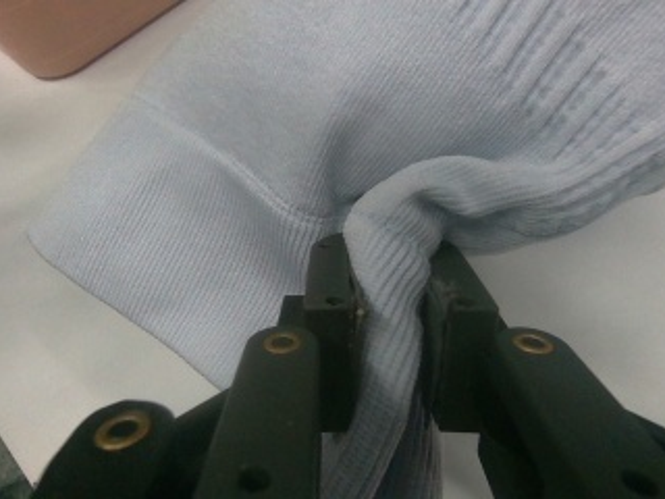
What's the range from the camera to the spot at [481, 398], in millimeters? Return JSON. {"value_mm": 76}
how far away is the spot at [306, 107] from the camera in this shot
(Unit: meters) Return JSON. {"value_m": 0.101}
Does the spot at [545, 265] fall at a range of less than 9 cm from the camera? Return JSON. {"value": false}
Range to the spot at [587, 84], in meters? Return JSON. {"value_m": 0.084}
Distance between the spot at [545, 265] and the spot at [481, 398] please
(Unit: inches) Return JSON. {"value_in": 5.6}
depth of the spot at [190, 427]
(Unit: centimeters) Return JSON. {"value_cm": 6.4}
